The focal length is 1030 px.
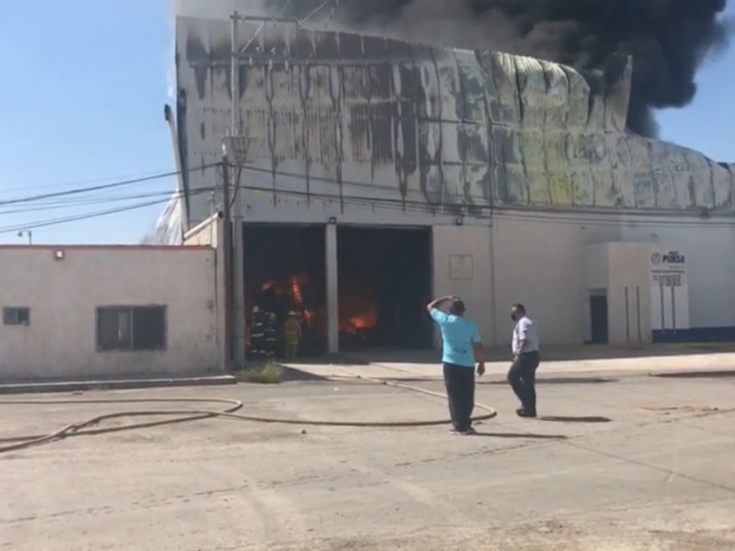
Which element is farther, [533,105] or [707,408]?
[533,105]

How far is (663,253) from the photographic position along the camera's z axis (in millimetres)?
37062

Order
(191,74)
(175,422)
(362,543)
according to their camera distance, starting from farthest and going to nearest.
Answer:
(191,74) → (175,422) → (362,543)

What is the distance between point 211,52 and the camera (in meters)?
32.5

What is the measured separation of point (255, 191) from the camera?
3262 cm

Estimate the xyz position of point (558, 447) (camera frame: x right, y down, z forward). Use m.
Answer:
(1.96, 1.77, 10.52)

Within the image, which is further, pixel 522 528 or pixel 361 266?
pixel 361 266

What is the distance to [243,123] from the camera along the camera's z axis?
106ft

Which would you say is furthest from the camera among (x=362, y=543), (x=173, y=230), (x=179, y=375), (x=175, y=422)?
(x=173, y=230)

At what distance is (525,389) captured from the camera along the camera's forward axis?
524 inches

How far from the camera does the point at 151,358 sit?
22.9 metres

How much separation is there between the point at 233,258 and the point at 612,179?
666 inches

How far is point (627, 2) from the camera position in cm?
4738

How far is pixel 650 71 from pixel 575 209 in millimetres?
11881

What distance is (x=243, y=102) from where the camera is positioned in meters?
32.6

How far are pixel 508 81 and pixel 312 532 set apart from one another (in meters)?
31.9

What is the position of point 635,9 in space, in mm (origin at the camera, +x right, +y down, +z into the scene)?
(12310, -12226, 47156)

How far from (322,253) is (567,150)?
10061 mm

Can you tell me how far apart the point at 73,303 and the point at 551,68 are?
22.4 meters

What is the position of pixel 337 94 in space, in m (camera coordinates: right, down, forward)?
(-0.98, -5.98, 33.81)

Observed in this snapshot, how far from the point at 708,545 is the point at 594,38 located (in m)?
42.0

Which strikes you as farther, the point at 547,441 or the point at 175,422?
the point at 175,422

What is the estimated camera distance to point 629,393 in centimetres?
1764
